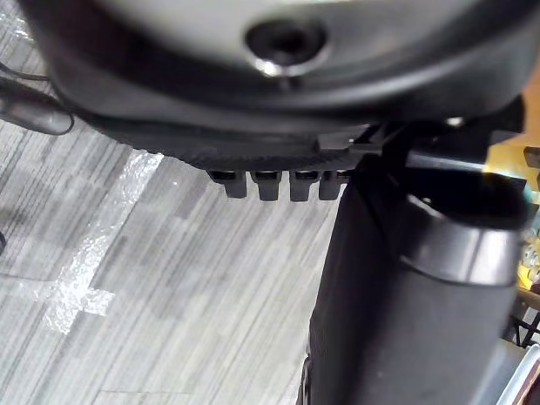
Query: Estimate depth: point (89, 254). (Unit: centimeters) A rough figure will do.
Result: Point (89, 254) sits about 62 centimeters away.
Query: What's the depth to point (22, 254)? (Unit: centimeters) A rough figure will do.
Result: That's 57 centimeters.
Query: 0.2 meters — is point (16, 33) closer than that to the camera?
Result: no
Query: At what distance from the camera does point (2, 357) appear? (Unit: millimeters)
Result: About 599 millimeters from the camera.
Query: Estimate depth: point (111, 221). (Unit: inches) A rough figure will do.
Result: Looks like 25 inches.
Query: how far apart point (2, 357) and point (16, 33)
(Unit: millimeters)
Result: approx 696 millimeters
